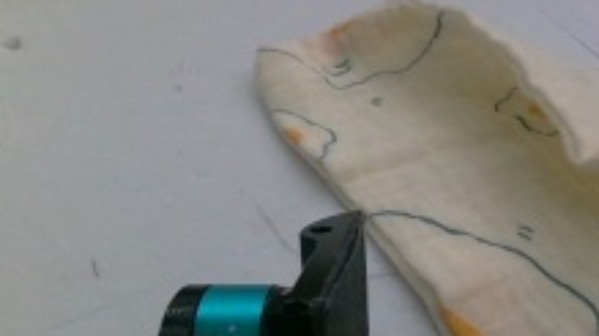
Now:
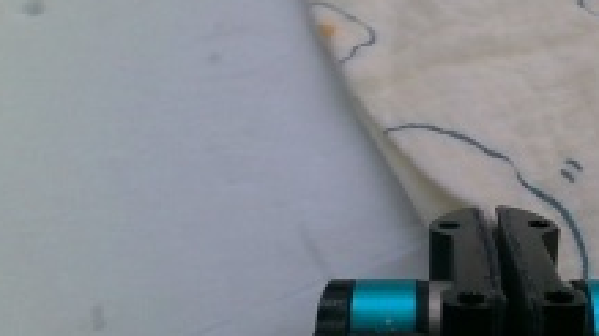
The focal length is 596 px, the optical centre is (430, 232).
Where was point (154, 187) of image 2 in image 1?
[134, 180]
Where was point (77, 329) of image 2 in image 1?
[75, 281]
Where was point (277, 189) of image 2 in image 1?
[237, 184]
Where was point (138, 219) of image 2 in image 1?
[121, 203]
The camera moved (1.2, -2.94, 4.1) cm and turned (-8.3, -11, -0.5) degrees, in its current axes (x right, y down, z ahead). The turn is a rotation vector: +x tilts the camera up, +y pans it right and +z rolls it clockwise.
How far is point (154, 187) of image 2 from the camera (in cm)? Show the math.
Same point in image 1: (134, 180)
Lens distortion: small
Without the rotation = (134, 180) rotated by (8.3, 11, 0.5) degrees = (262, 96)
Parallax in x = 262 - 154 = 108 px
Pixels from centre = 262 - 430 = -168 px
Depth = (focal length * move right - pixels from centre * move ahead) / parallax = (596 * 1.2 - (-168) * 4.1) / 108 = (715.2 - (-688.8)) / 108 = 1404 / 108 = 13.0 cm
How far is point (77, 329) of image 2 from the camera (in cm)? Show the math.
Same point in image 1: (75, 281)
Lens distortion: small
Without the rotation = (75, 281) rotated by (8.3, 11, 0.5) degrees = (216, 191)
Parallax in x = 216 - 77 = 139 px
Pixels from centre = 216 - 430 = -214 px
Depth = (focal length * move right - pixels from centre * move ahead) / parallax = (596 * 1.2 - (-214) * 4.1) / 139 = (715.2 - (-877.4)) / 139 = 1592.6 / 139 = 11.5 cm
